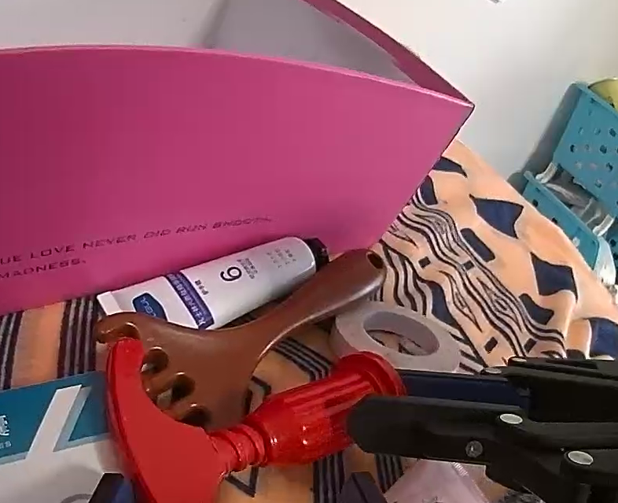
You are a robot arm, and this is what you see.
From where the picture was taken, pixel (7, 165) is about 4.6 inches away.
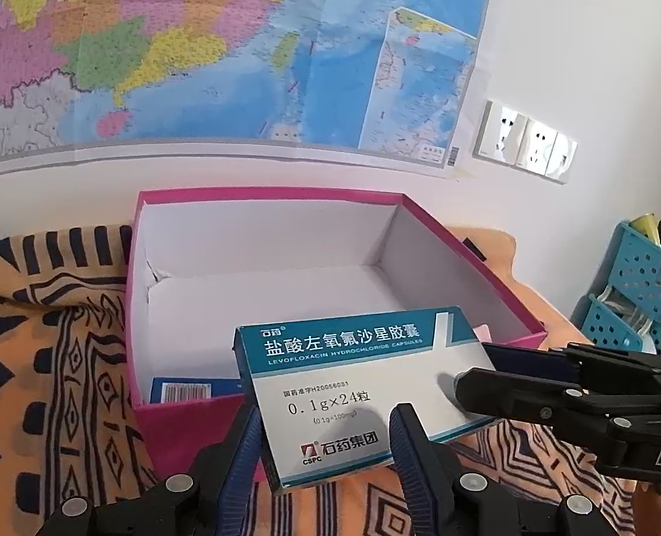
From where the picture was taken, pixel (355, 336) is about 5.8 inches away.
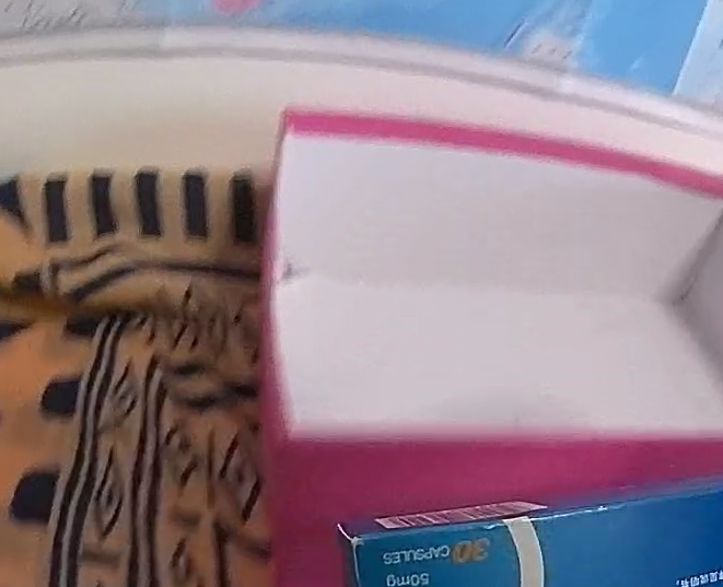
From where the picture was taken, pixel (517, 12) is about 14.8 inches away.
